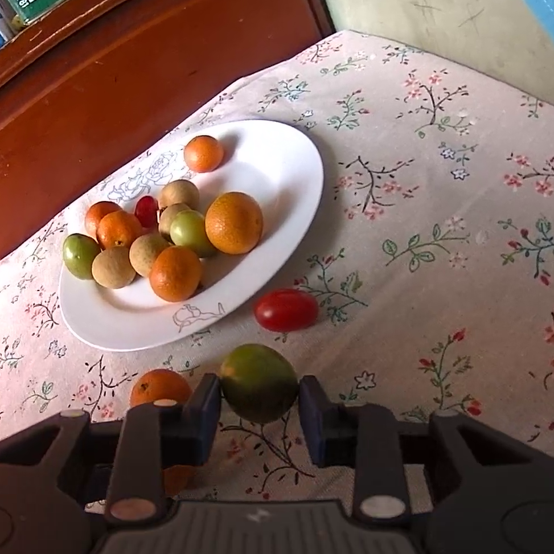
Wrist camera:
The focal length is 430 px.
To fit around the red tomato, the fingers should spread 20 mm.
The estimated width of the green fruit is 24 mm.
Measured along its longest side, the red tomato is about 31 mm.
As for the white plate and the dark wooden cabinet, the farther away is the dark wooden cabinet.
